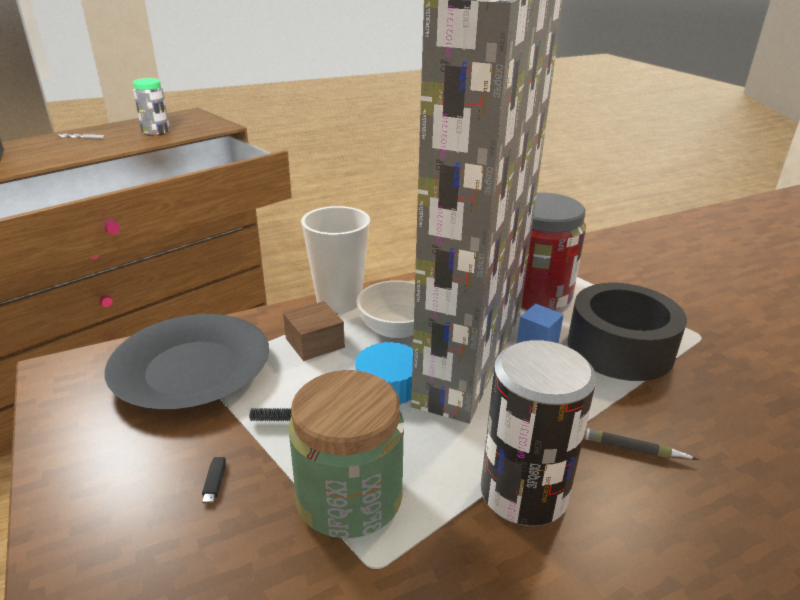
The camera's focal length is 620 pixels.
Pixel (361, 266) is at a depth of 667 millimetres.
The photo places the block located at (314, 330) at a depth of 599 millimetres.
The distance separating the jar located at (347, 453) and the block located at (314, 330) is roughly 225 millimetres.
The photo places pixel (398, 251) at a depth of 2391 millimetres.
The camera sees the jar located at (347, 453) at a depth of 391 millimetres.
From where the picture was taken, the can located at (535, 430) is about 395 millimetres away.
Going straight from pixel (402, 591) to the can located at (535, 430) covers 136 millimetres.
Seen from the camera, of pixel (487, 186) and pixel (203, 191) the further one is pixel (203, 191).
